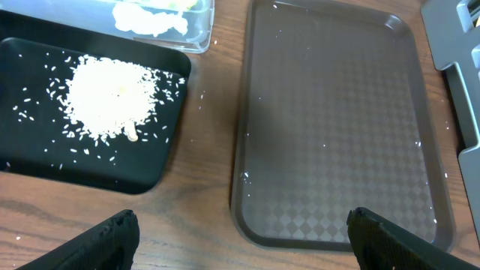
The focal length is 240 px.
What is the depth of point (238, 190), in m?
0.304
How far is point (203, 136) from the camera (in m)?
0.323
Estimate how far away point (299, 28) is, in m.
0.406
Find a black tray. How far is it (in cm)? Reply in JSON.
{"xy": [32, 37], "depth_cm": 32.2}
